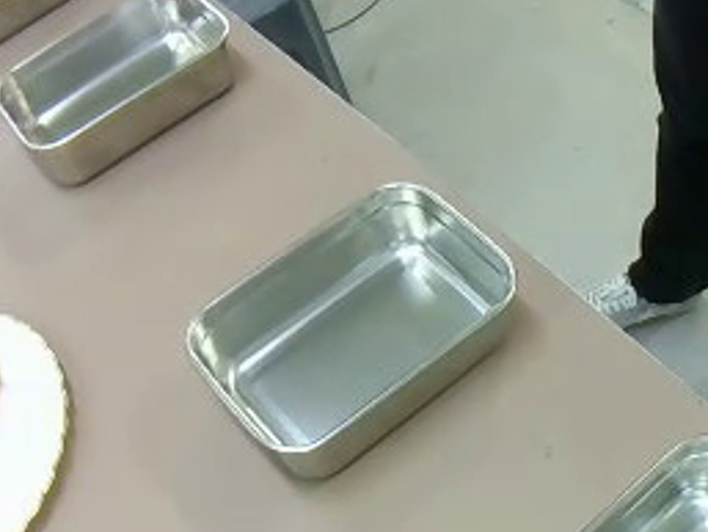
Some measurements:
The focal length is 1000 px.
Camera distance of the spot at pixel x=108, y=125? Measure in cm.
75.5 cm, roughly.

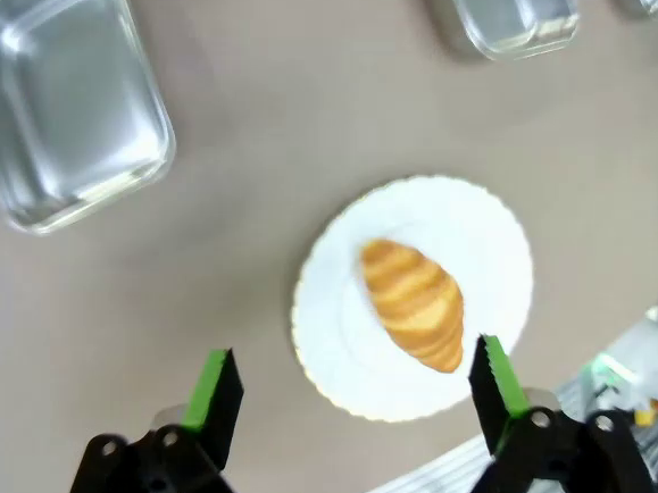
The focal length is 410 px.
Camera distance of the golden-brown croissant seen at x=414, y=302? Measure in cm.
30.0 cm, roughly.

